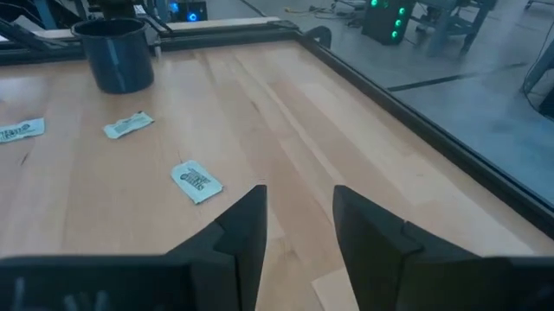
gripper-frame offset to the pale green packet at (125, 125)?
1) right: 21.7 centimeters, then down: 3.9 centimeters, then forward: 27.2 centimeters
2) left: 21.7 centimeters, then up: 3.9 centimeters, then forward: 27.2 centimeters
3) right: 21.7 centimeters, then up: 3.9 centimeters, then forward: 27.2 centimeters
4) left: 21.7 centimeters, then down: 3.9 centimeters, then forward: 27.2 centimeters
4
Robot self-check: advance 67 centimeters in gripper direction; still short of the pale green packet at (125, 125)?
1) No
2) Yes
1
